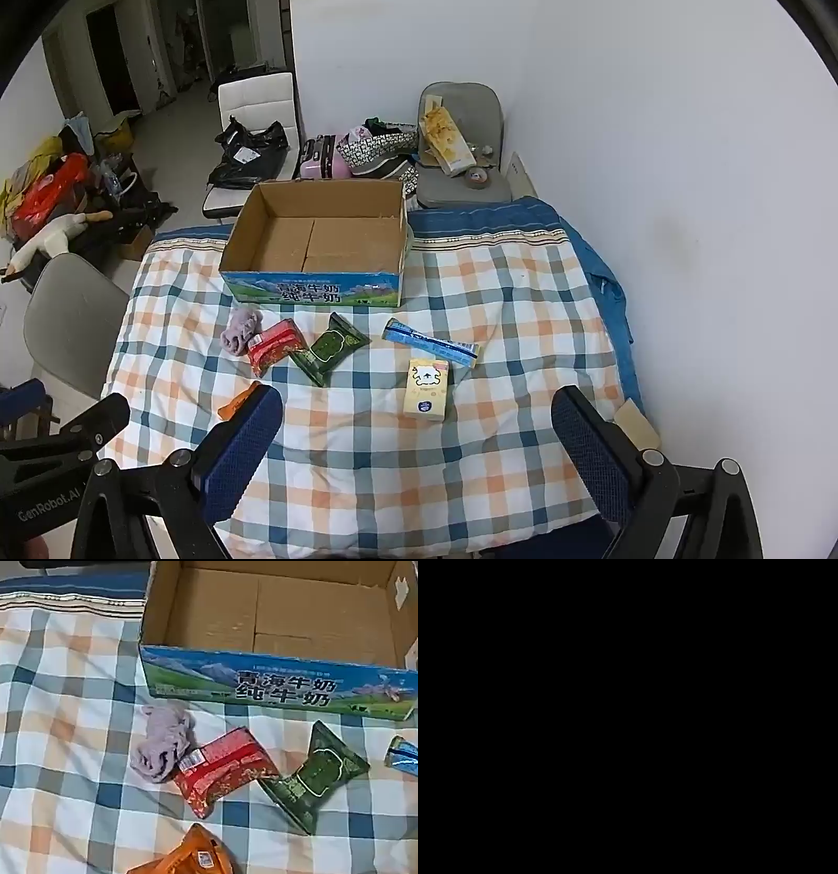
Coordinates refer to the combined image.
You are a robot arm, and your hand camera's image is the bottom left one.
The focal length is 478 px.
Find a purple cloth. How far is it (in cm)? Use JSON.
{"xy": [161, 744], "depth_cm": 49.5}
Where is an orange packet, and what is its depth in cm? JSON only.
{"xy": [183, 872], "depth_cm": 42.7}
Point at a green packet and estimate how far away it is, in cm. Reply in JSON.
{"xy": [313, 774], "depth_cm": 47.8}
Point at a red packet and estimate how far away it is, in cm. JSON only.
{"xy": [224, 770], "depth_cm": 47.6}
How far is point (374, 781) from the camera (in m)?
0.48
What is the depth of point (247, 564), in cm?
57.6
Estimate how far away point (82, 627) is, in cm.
58.2
